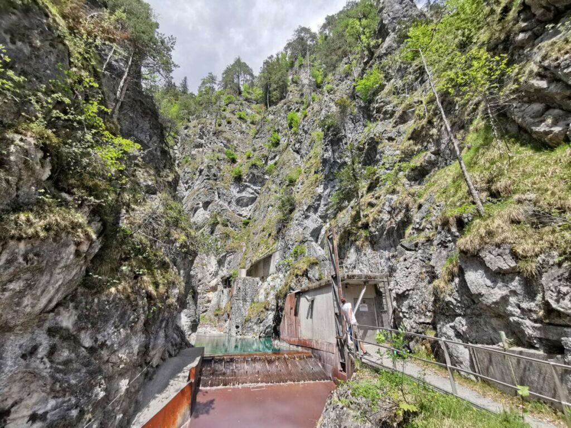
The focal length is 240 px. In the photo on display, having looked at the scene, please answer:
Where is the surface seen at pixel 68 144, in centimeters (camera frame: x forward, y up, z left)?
(531, 155, 484)

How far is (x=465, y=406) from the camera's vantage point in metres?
4.50

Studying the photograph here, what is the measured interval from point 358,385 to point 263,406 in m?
4.50

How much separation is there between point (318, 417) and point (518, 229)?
27.5 feet

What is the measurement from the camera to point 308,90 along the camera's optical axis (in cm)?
4144

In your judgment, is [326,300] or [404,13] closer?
[326,300]

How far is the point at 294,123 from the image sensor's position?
40.4 metres

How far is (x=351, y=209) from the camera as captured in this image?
62.2 ft

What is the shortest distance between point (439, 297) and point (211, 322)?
31793 mm

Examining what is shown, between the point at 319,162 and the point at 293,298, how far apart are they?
55.3 ft

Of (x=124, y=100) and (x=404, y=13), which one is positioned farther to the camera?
(x=404, y=13)

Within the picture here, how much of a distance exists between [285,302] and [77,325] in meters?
16.6

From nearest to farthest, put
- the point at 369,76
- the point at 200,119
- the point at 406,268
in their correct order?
the point at 406,268, the point at 369,76, the point at 200,119

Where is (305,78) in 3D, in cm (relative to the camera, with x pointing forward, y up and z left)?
(4884, 2776, -406)

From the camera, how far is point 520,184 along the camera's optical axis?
7.49m

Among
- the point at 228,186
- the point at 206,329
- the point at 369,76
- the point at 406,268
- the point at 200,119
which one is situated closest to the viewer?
the point at 406,268

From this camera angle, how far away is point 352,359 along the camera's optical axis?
891 cm

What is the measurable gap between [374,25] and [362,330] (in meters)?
34.3

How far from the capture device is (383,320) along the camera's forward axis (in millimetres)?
12234

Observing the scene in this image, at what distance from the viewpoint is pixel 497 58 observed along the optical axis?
28.8 ft

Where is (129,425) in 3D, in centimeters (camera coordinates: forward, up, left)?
(539, -479, 354)

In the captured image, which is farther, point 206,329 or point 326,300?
point 206,329

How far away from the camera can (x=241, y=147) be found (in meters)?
49.7
